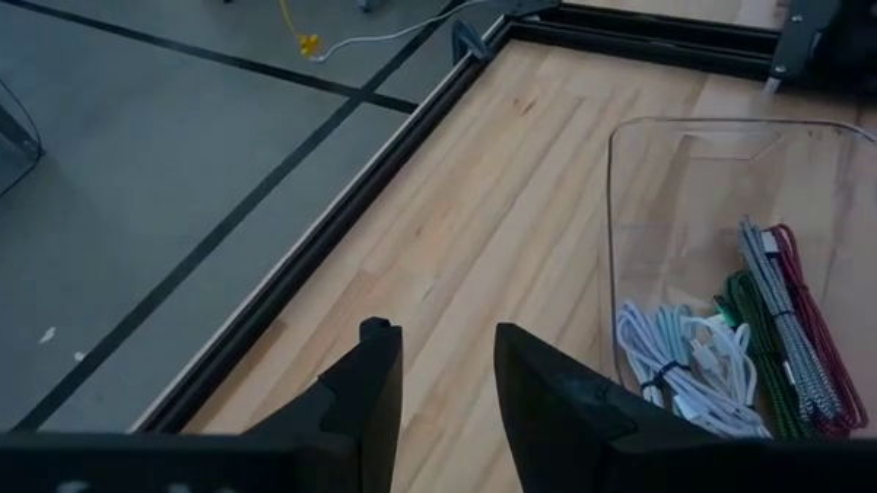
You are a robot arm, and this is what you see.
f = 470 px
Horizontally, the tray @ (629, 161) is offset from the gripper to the right.
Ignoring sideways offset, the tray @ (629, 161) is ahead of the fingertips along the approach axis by 0.388 metres.
